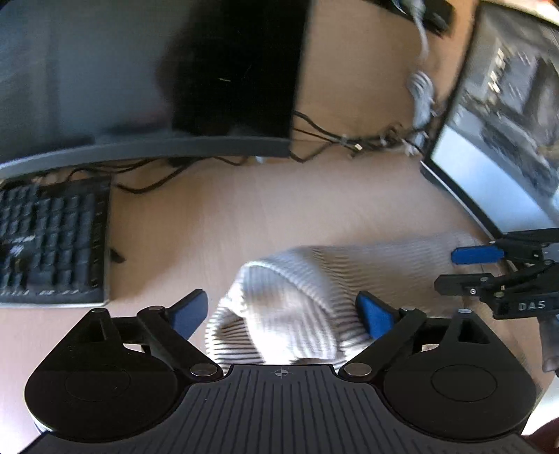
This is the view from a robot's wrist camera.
Q1. what is distance of pixel (346, 203) to the camera
Measure in centimeters. No need to be exact. Number only.
A1. 34

Q2. For pixel (393, 48) and pixel (266, 234), how much farther from the camera is the first? Measure in centimeters. No need to be exact. Number only.
A2. 8

Q3. Find the distance between pixel (112, 64) and pixel (266, 234). Measure in centimeters. No need to be exact. Number only.
A3. 22

Q4. how far away is pixel (179, 431) from the camera in this shot
Measure in centimeters. No need to be exact. Number only.
A4. 4

Q5. Camera distance of pixel (67, 257)? Measure in centimeters. No need to be exact. Number only.
A5. 17

